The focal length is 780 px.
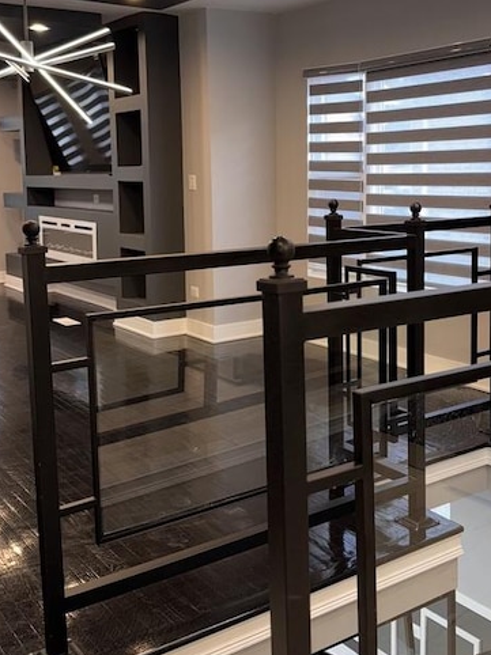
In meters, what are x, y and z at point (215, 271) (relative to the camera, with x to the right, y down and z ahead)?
(-0.24, -0.47, 6.42)

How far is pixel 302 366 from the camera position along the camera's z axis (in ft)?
4.00

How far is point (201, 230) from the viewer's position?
253 inches

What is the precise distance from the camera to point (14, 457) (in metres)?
3.90

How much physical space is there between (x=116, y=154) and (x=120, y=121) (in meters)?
0.30

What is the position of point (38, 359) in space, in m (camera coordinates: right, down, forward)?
(-0.53, 0.08, 2.08)

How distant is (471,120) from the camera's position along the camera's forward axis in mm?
4816

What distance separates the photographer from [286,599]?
4.16ft

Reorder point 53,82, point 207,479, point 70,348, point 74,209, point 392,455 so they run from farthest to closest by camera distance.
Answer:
point 74,209 > point 70,348 > point 53,82 > point 207,479 > point 392,455

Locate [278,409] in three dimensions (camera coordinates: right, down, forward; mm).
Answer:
(52, 125, 1216)

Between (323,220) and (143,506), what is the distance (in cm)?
399

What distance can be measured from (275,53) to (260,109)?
1.64 ft

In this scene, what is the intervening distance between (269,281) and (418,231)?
7.70ft

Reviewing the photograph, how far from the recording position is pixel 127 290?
22.7 ft

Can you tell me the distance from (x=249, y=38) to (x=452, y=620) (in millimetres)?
5149

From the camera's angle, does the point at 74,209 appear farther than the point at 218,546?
Yes

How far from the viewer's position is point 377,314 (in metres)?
1.26

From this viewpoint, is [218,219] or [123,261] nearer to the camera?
[123,261]

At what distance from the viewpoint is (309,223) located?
20.8 ft

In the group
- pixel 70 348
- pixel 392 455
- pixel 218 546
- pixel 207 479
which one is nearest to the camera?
pixel 392 455

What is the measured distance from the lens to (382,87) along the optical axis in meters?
5.50

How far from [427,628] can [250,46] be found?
5110 millimetres
